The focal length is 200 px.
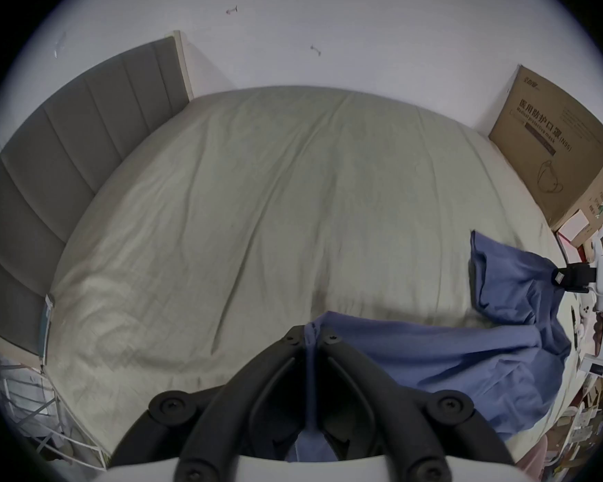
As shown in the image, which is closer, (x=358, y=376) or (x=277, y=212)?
(x=358, y=376)

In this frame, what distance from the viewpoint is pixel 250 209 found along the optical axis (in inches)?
10.94

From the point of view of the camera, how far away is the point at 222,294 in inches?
8.35

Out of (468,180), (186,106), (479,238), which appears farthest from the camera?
(186,106)

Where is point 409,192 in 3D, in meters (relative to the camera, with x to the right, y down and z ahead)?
(0.187, -0.085, 0.302)

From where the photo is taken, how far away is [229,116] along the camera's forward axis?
18.80 inches

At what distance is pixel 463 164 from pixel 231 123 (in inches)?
24.94

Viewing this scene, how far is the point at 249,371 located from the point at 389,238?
0.789 ft

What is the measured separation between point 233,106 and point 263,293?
0.619 metres

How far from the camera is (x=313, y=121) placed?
1.441ft

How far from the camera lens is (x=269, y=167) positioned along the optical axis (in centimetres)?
33.1

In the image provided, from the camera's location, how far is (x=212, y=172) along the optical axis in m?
0.330

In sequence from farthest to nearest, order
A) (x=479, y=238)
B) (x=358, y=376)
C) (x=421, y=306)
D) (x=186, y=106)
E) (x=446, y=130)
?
(x=186, y=106)
(x=446, y=130)
(x=479, y=238)
(x=421, y=306)
(x=358, y=376)

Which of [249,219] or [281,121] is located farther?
[281,121]

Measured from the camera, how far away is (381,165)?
34.0 cm

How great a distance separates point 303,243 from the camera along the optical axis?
248mm

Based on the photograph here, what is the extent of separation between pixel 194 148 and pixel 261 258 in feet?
1.136

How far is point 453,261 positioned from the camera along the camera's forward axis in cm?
23.1

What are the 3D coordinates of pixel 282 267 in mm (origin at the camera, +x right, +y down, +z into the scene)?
(-22, 32, 230)

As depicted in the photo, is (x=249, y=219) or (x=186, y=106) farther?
(x=186, y=106)

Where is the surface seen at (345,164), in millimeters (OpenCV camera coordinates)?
(79, -140, 336)

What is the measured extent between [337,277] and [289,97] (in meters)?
0.638

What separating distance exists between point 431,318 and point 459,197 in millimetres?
269
